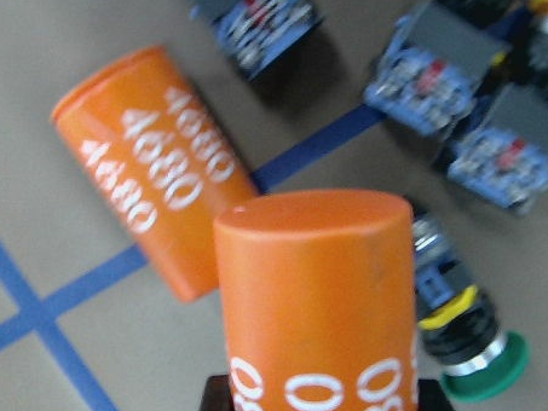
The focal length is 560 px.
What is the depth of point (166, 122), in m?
0.180
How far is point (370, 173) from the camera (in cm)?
22.6
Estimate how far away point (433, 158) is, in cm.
22.6
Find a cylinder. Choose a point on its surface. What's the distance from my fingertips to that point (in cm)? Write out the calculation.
Where the fingertips would meet: pixel (328, 402), depth ≈ 16.0 cm
Cylinder: pixel (318, 320), depth ≈ 11.2 cm
Forward = object depth − fingertip depth = 11.2 − 16.0 = -4.8 cm
Right of the fingertips ≈ -0.6 cm
Down from the fingertips ≈ -3.4 cm
Straight-line distance = √(forward² + right² + down²) = √((-4.8)² + (-0.6)² + (-3.4)²) = 5.9 cm
